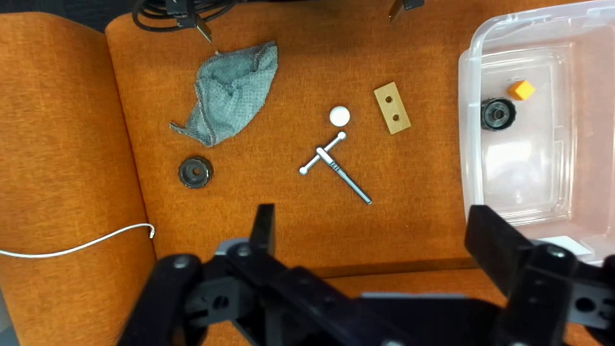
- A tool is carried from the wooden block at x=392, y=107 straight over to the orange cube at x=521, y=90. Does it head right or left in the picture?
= right
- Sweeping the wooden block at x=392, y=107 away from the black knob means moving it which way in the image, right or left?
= left
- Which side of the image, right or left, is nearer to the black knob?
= right
